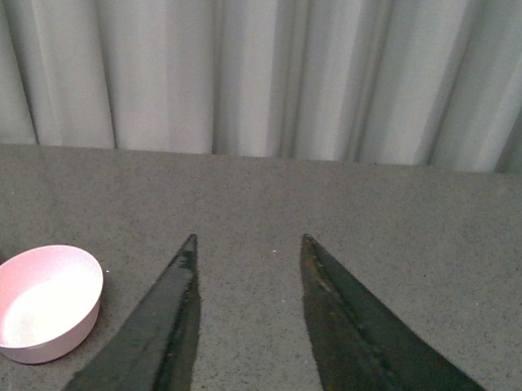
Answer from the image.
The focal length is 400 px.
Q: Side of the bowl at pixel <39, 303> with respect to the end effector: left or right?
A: left
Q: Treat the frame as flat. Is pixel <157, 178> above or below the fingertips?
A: above
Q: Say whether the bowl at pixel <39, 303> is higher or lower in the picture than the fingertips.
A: lower
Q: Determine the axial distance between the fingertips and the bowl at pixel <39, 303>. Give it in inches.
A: 8.4 in
